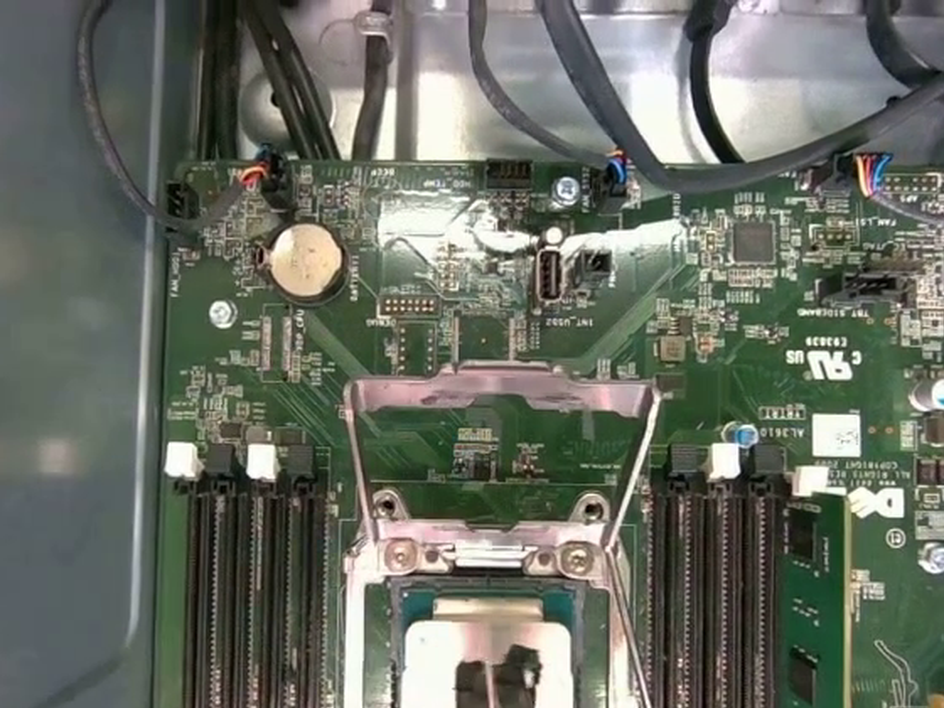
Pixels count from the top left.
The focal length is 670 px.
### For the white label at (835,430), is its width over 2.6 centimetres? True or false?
False.

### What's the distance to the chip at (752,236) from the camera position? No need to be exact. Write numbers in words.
Nineteen centimetres.

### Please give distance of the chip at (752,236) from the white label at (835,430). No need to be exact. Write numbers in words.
Six centimetres.

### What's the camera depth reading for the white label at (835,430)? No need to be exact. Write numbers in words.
Eighteen centimetres.

